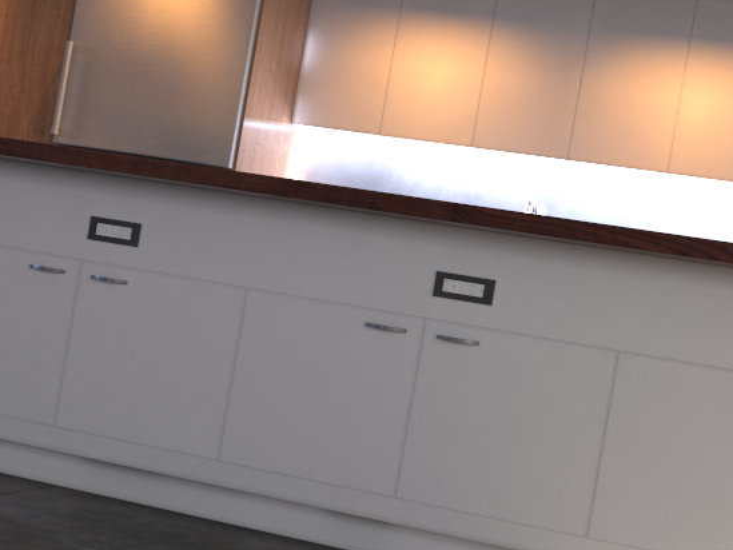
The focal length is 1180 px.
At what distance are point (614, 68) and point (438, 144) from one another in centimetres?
95

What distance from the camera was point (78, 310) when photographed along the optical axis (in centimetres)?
345

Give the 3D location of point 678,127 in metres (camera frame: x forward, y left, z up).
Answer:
(5.57, -1.49, 0.70)

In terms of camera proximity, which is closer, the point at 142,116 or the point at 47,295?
the point at 47,295

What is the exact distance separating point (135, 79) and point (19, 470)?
2.71 metres

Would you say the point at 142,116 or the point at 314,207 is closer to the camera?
the point at 314,207

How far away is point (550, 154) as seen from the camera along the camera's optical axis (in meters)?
5.75

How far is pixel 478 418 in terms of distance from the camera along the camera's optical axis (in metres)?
3.06

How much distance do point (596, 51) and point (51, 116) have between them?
8.81 feet

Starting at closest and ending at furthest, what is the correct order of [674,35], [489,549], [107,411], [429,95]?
[489,549] → [107,411] → [674,35] → [429,95]

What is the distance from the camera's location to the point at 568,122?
574 cm

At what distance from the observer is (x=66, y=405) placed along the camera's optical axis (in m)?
3.44

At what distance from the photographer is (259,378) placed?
3.26 meters

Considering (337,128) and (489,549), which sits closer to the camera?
(489,549)

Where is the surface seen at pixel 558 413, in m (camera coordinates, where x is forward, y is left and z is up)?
(3.00, -0.49, -0.35)

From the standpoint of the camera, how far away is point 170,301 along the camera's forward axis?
11.0ft

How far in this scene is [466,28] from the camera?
5.94 metres

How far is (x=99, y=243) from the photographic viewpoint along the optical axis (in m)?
3.44

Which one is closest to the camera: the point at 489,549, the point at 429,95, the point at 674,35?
the point at 489,549

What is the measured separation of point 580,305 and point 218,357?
101cm

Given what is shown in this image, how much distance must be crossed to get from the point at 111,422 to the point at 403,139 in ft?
9.84

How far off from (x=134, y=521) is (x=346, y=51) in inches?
138

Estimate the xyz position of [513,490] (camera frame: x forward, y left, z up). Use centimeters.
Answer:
(302, -38, -56)
